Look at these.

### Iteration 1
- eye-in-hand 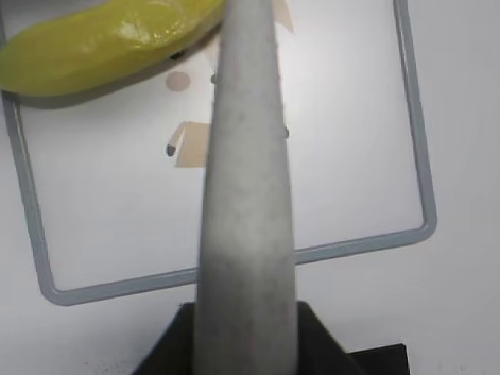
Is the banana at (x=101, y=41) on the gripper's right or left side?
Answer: Left
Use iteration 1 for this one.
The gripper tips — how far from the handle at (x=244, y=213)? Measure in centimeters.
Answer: 4.3 cm

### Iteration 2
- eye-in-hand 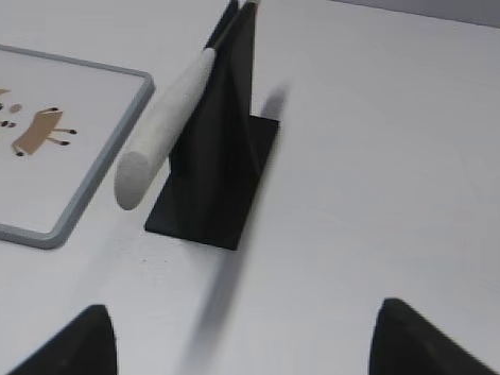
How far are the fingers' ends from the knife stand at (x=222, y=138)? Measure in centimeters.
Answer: 29.6 cm
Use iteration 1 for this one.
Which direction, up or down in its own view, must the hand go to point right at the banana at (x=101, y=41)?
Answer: Up
